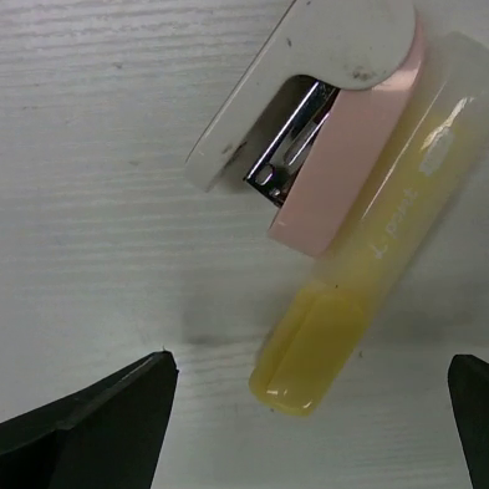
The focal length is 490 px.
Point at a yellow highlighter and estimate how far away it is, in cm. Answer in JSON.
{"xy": [370, 255], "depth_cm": 13.4}
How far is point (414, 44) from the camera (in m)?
0.107
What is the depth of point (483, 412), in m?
0.118
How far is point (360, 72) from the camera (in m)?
0.107
